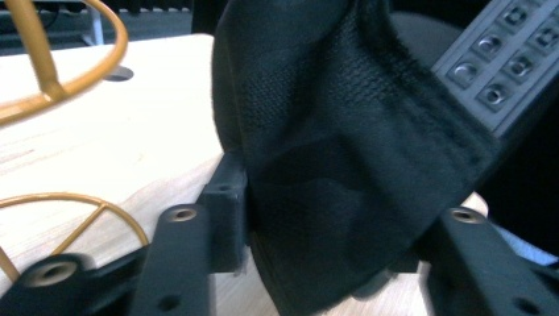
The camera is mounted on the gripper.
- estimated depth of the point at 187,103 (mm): 401
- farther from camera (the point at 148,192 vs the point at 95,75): point at 148,192
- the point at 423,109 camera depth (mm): 71
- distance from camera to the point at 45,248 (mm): 212
